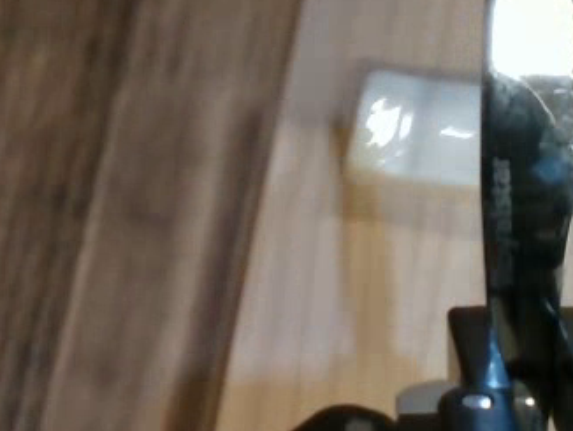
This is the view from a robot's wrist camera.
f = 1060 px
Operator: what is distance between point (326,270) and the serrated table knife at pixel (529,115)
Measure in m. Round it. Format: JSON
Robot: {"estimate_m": 0.27}
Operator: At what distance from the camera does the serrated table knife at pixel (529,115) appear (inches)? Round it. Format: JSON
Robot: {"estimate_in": 6}
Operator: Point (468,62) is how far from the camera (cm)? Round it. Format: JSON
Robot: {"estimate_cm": 43}
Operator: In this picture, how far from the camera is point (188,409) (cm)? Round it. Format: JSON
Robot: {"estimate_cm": 32}
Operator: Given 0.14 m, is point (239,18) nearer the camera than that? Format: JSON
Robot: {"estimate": false}
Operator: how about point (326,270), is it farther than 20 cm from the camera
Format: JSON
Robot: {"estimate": true}
